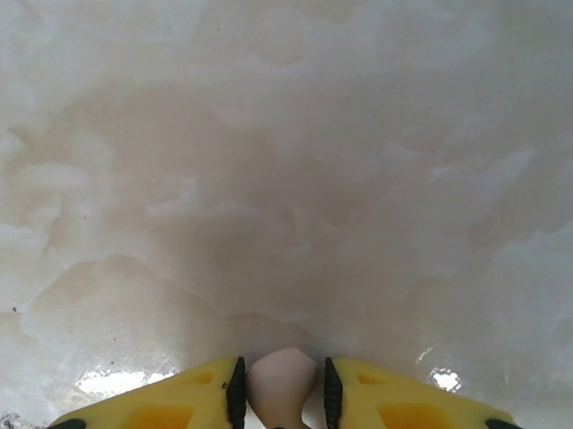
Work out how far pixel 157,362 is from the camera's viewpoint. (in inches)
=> About 3.7 in
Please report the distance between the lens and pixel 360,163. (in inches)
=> About 3.3 in
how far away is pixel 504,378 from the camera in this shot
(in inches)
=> About 3.5 in
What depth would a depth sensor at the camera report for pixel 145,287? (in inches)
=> About 3.6 in
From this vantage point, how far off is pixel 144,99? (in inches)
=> About 3.4 in
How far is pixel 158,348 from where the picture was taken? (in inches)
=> About 3.7 in
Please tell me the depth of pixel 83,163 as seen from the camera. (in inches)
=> About 3.5 in
